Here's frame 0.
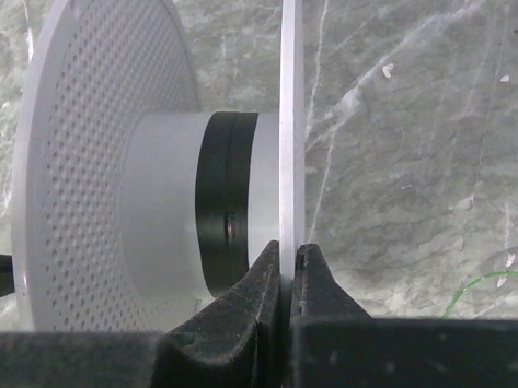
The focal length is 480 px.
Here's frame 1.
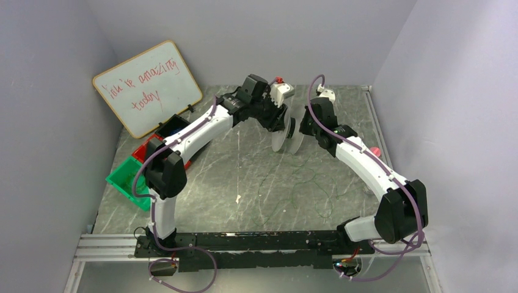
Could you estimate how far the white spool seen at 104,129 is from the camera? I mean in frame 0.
15.7 cm

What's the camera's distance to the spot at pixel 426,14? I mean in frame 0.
31.2 cm

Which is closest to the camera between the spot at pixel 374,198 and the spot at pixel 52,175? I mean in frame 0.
The spot at pixel 52,175

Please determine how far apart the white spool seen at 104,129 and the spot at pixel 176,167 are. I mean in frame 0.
2.8 cm

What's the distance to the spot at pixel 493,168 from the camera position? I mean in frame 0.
28.9 cm

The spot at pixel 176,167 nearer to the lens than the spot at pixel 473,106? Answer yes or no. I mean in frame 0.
Yes

